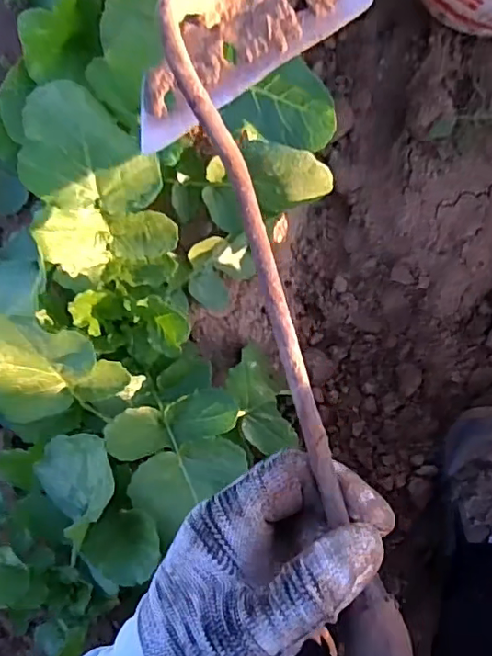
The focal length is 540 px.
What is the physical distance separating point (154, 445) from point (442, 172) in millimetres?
424

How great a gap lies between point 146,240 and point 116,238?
2.5 centimetres

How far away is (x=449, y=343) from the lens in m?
0.605

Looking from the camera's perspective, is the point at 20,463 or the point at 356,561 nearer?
the point at 356,561

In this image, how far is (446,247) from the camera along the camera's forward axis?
1.973ft

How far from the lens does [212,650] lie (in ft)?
0.535

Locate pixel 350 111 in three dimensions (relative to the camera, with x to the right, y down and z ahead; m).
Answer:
(0.124, -0.227, 0.648)

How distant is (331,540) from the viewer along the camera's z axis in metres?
0.173

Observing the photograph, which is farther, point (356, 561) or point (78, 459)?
point (78, 459)

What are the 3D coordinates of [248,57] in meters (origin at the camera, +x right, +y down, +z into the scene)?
(0.005, -0.110, 0.263)

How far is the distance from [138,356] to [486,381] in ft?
1.275

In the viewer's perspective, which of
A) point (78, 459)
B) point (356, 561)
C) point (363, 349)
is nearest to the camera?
point (356, 561)

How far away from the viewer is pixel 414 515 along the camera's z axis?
0.576 meters

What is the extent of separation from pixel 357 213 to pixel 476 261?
0.145m

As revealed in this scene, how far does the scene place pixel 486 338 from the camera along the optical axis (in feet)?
2.001

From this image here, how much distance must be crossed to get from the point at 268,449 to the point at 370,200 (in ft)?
0.985

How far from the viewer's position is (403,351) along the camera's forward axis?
609 millimetres

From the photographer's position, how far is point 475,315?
0.610m

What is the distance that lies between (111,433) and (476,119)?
0.479 meters

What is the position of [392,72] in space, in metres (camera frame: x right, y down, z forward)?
(0.165, -0.261, 0.629)

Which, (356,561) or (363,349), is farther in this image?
(363,349)

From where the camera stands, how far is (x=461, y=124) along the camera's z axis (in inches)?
23.50

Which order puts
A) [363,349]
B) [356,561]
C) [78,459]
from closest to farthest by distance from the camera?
[356,561], [78,459], [363,349]
